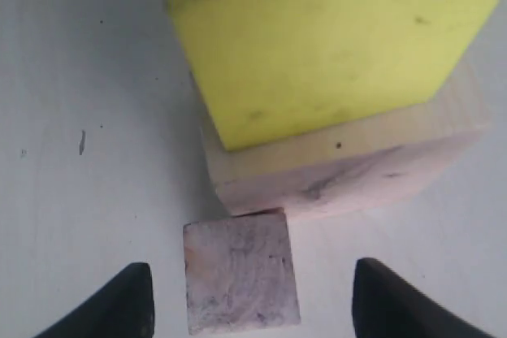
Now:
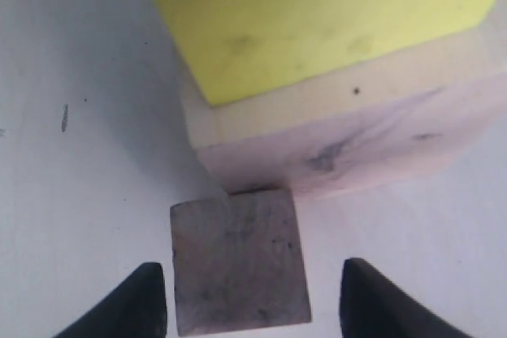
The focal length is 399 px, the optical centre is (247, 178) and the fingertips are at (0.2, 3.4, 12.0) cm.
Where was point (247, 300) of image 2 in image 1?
[247, 305]
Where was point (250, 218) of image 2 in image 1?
[251, 237]
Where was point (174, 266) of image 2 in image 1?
[186, 275]
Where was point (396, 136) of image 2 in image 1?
[370, 175]
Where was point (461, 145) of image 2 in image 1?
[424, 181]
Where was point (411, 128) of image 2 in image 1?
[382, 170]
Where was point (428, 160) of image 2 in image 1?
[397, 192]
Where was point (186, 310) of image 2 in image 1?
[196, 313]
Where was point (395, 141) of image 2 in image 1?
[369, 179]
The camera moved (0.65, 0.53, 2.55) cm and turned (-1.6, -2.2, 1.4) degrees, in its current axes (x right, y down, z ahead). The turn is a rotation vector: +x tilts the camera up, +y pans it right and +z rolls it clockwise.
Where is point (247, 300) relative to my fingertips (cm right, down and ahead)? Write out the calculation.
Match in image 1: (247, 305)
Lens distortion: small
Corrected for the turn = (247, 305) rotated by (1.6, 2.2, -1.4) degrees = (265, 293)
Disparity in x = 265 - 247 = 18 px
Pixels from centre = 265 - 247 = 18 px
Depth = (focal length · move right - pixels from centre · move ahead) / disparity = (399 · 0.65 - 18 · 2.55) / 18 = (259.35 - 45.9) / 18 = 213.45 / 18 = 11.9 cm
Right of the camera = (x - centre x) · depth / focal length = (247 - 247) · 11.9 / 399 = 0.0 cm
Down from the camera = (y - centre y) · depth / focal length = (300 - 178) · 11.9 / 399 = 3.6 cm
From the fingertips = (right, down, depth) - fingertips = (0.0, 3.6, 11.9) - (0.2, 3.4, 12.0) = (-0.2, 0.2, -0.1) cm
If I closed now, would that point be between the fingertips? yes
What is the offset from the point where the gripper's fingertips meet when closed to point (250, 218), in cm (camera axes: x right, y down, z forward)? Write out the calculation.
Match in image 1: (251, 237)
Lens distortion: small
Corrected for the turn = (251, 237) rotated by (1.6, 2.2, -1.4) degrees = (268, 225)
Disparity in x = 268 - 250 = 18 px
Pixels from centre = 268 - 247 = 21 px
Depth = (focal length · move right - pixels from centre · move ahead) / disparity = (399 · 0.65 - 21 · 2.55) / 18 = (259.35 - 53.55) / 18 = 205.8 / 18 = 11.4 cm
Right of the camera = (x - centre x) · depth / focal length = (250 - 247) · 11.4 / 399 = 0.1 cm
Down from the camera = (y - centre y) · depth / focal length = (218 - 178) · 11.4 / 399 = 1.1 cm
From the fingertips = (right, down, depth) - fingertips = (0.1, 1.1, 11.4) - (0.2, 3.4, 12.0) = (-0.1, -2.3, -0.6) cm
If I closed now, would that point be between the fingertips? no
